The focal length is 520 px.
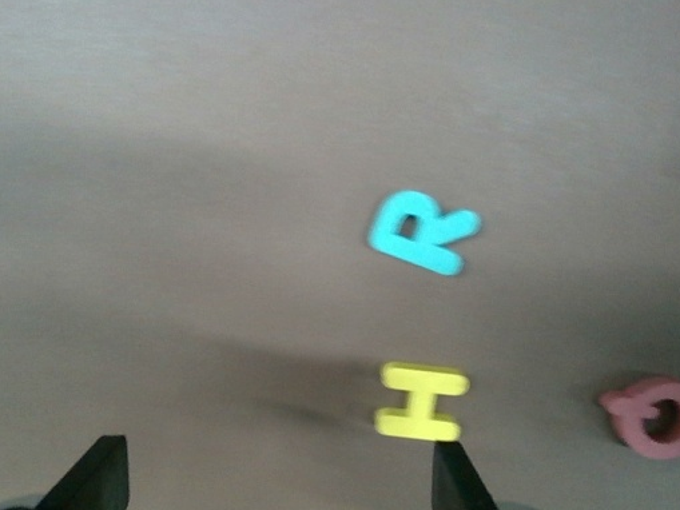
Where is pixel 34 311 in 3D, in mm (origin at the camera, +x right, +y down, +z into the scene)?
(-126, 23, 204)

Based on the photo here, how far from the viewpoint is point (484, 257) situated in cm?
19.9

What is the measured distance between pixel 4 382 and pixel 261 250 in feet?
0.413

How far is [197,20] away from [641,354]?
0.209 m

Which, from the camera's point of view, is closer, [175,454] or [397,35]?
[397,35]

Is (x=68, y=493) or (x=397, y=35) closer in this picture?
(x=68, y=493)

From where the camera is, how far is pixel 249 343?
0.676ft

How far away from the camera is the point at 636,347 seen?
8.05 inches

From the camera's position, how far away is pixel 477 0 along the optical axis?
0.183 m

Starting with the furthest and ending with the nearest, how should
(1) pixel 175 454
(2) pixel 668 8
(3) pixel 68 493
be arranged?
1. (1) pixel 175 454
2. (2) pixel 668 8
3. (3) pixel 68 493

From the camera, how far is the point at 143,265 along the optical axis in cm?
20.0

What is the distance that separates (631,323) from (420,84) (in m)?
0.122

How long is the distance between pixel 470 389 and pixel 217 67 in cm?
15.7

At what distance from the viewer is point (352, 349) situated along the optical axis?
0.206 metres

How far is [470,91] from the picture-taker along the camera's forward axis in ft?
0.618

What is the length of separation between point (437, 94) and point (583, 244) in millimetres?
78

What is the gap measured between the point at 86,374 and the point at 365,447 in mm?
121

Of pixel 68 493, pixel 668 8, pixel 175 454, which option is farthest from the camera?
pixel 175 454

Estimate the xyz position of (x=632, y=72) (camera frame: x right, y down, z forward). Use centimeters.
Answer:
(10.2, -6.4, 18.7)

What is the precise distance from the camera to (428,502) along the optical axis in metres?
0.218

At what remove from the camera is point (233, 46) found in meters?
0.186

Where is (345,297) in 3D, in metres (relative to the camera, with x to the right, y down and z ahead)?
(0.002, 0.016, 0.202)
